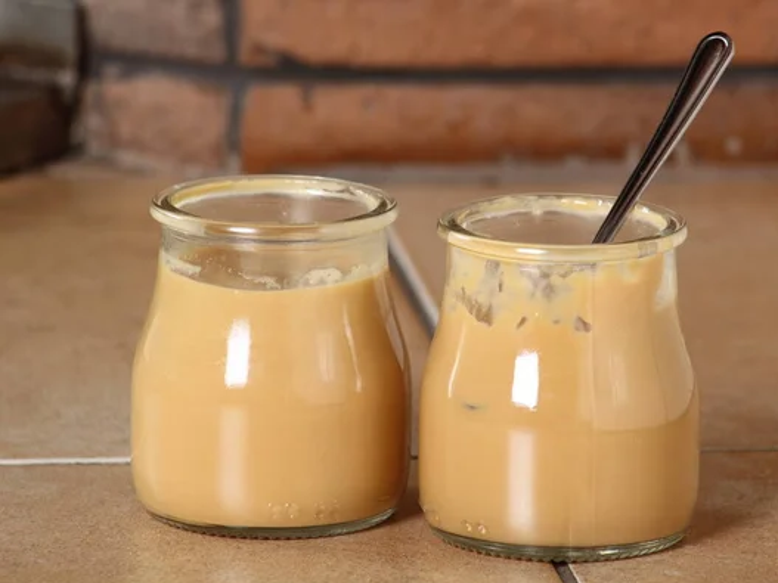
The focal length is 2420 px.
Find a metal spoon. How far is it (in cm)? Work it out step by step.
Location: (672, 126)
Opposite edges: (601, 242), (725, 34)
Span in pixels = sqrt((725 - 601)**2 + (242 - 34)**2) = 242 px
Real span ~ 5.7 cm
Depth = focal length * real span / span in pixels = 2420 * 5.7 / 242 = 57.0 cm
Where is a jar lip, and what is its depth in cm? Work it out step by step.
Location: (272, 230)
Opposite edges: (151, 207), (396, 210)
Span in pixels = sqrt((396 - 151)**2 + (210 - 207)**2) = 245 px
Real span ~ 6.0 cm
Depth = focal length * real span / span in pixels = 2420 * 6.0 / 245 = 59.3 cm
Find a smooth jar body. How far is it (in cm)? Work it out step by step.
Location: (270, 390)
Opposite edges: (264, 535), (276, 245)
Span in pixels = sqrt((276 - 264)**2 + (535 - 245)**2) = 290 px
Real span ~ 6.9 cm
Depth = focal length * real span / span in pixels = 2420 * 6.9 / 290 = 57.6 cm
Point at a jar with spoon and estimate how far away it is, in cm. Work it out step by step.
Location: (566, 366)
Opposite edges: (526, 557), (712, 34)
Span in pixels = sqrt((712 - 526)**2 + (557 - 34)**2) = 555 px
Real span ~ 13.0 cm
Depth = focal length * real span / span in pixels = 2420 * 13.0 / 555 = 56.7 cm
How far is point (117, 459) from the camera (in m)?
0.653
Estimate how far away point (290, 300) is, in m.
0.572
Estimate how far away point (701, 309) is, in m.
0.836
